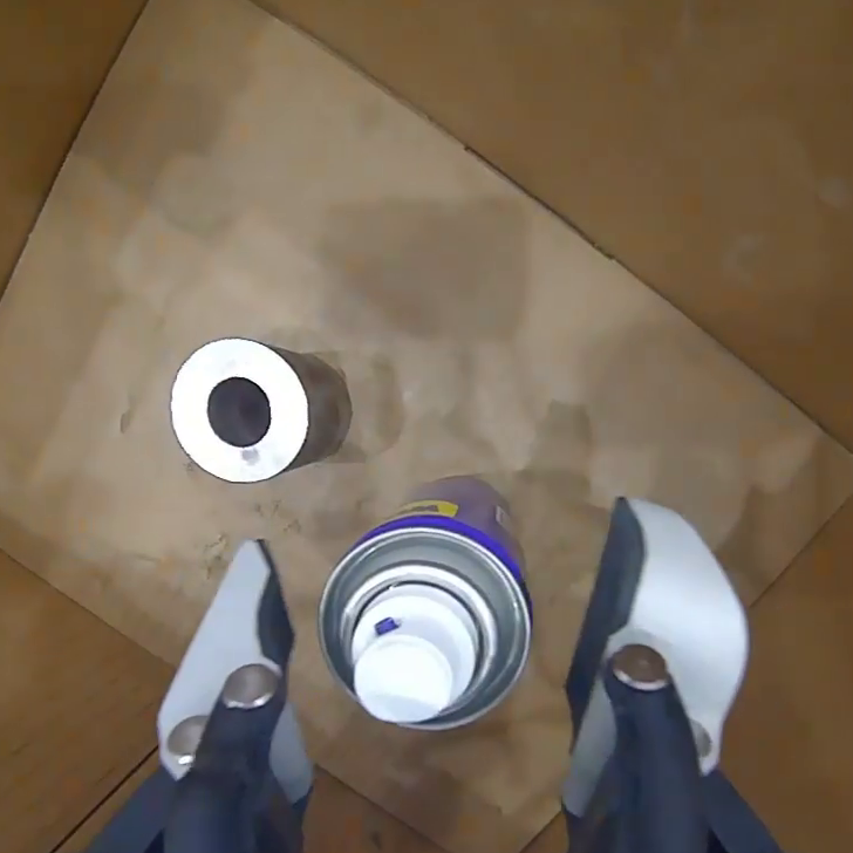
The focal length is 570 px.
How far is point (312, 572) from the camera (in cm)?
22.0
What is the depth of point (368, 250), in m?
0.198
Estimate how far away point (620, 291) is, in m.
0.197
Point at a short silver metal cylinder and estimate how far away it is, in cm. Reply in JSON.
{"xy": [245, 407], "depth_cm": 15.8}
